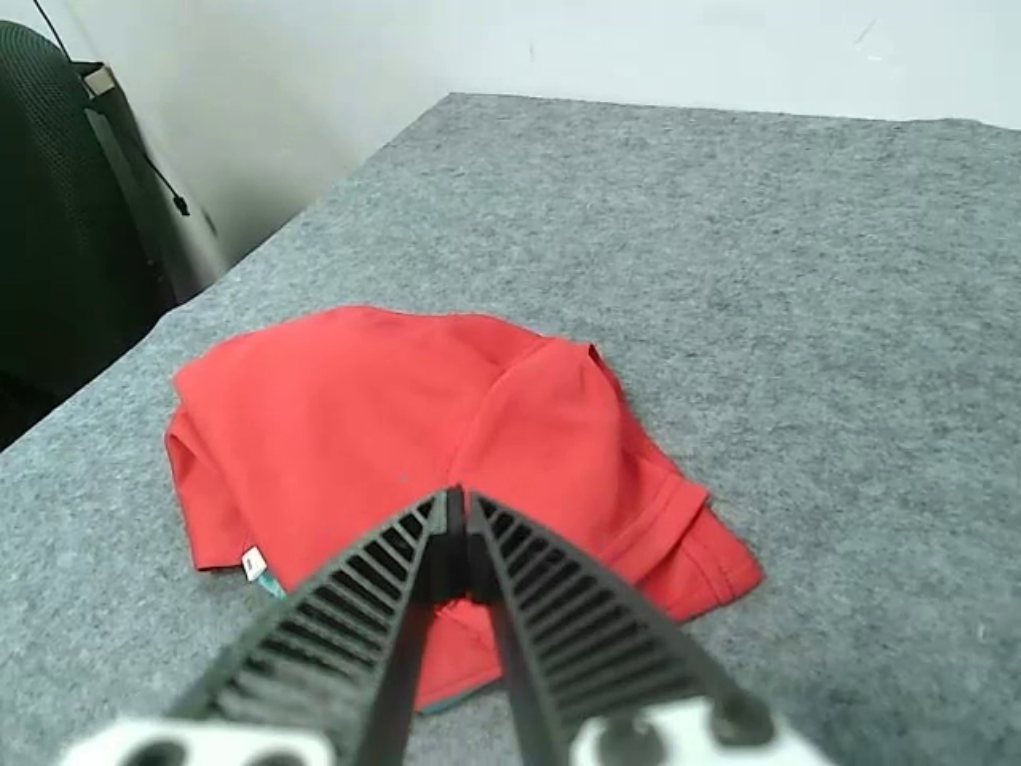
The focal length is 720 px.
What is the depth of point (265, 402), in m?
0.30
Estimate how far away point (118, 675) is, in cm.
28.3
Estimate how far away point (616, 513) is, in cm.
25.7
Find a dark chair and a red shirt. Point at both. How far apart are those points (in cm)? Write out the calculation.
Dark chair: pixel (64, 209), depth ≈ 51.9 cm
Red shirt: pixel (417, 415), depth ≈ 28.0 cm
Gap across the image ≈ 31.5 cm
Depth gap = 51.9 - 28.0 = 23.9 cm
Straight-line distance = √(gap across the image² + depth gap²) = √(31.5² + 23.9²) = 39.5 cm
